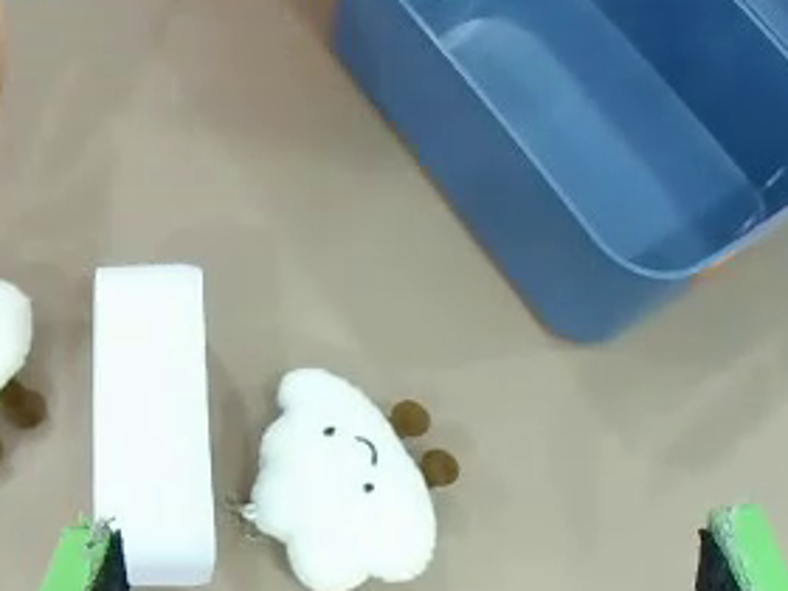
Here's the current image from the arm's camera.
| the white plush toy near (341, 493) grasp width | 9.2 centimetres. |
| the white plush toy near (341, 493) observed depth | 43.6 centimetres. |
